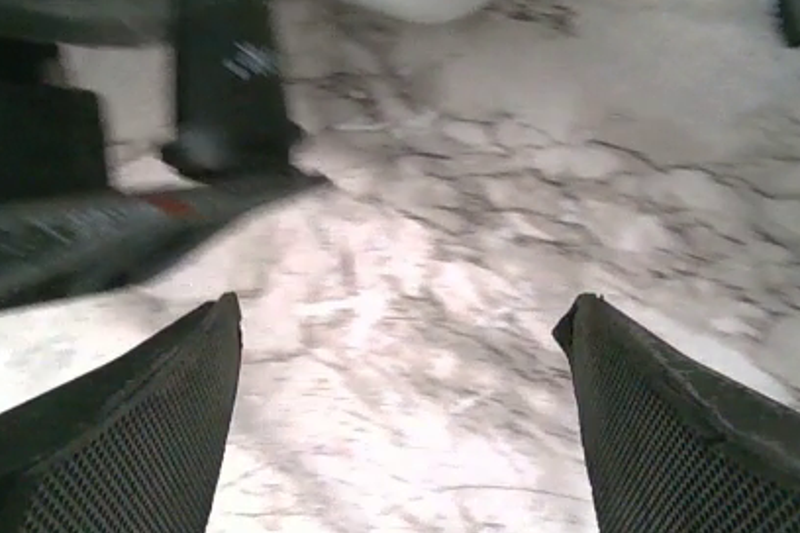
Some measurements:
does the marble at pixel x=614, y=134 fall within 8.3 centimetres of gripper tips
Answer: no
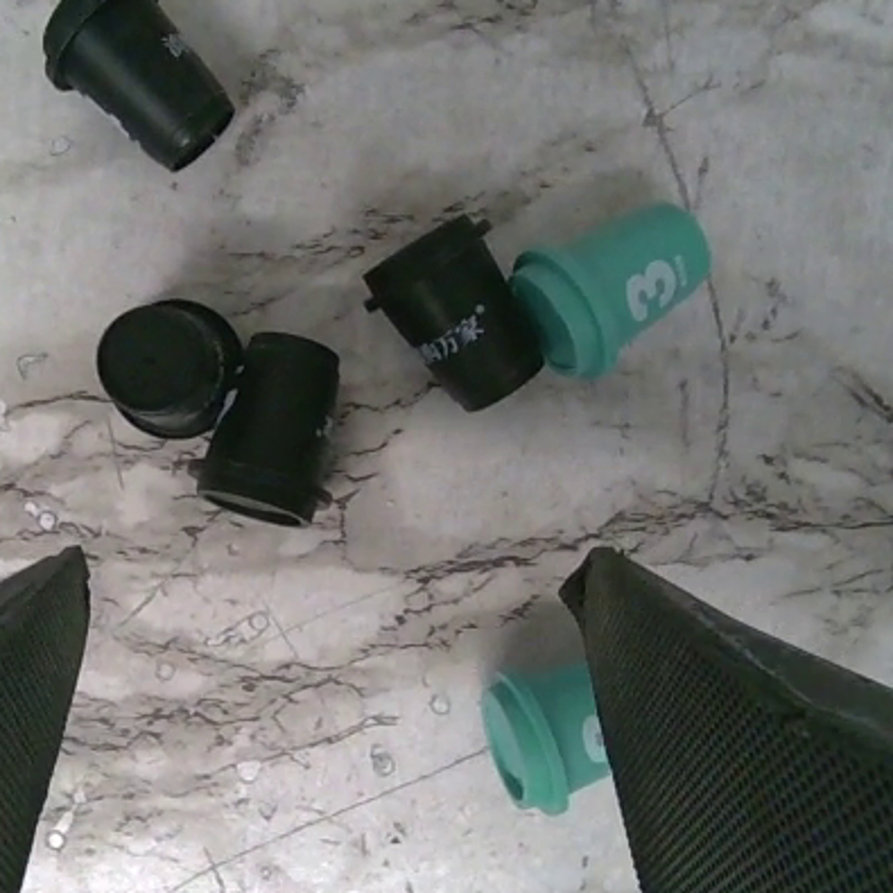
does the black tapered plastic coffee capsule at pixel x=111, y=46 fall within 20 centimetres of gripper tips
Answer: yes
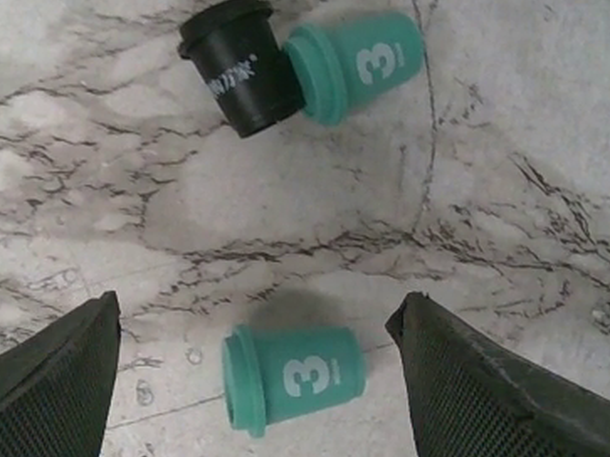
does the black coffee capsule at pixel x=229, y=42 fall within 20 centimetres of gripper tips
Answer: yes
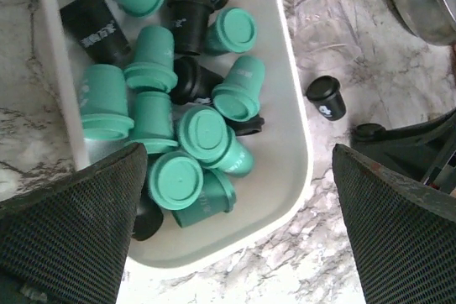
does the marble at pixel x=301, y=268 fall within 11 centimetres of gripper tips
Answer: no
